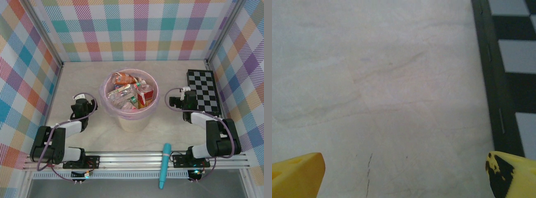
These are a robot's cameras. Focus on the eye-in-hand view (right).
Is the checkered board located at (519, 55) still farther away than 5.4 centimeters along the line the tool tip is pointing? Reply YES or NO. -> YES
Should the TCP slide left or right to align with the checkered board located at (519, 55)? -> right
